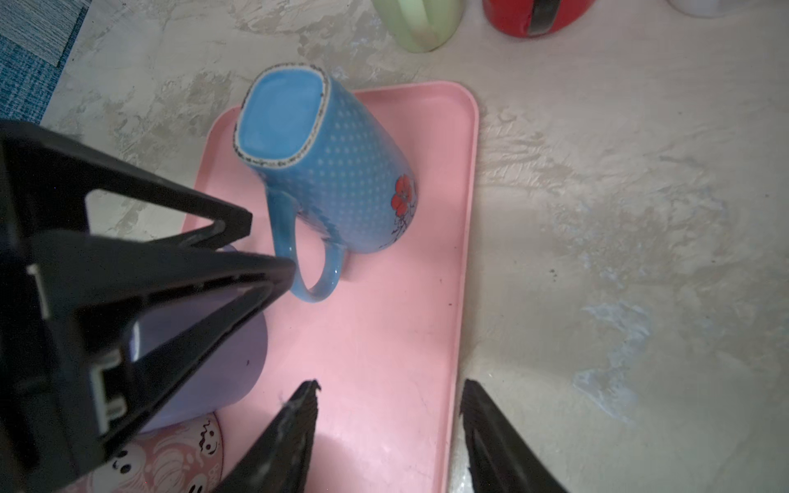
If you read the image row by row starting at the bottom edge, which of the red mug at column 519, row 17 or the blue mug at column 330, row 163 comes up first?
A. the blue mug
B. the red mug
A. the blue mug
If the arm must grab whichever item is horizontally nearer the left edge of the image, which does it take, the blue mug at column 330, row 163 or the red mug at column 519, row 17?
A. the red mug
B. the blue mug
B. the blue mug
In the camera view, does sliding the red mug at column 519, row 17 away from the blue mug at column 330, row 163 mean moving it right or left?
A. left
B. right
B. right
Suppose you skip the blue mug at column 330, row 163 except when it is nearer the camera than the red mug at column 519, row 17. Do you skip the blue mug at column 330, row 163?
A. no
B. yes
A. no
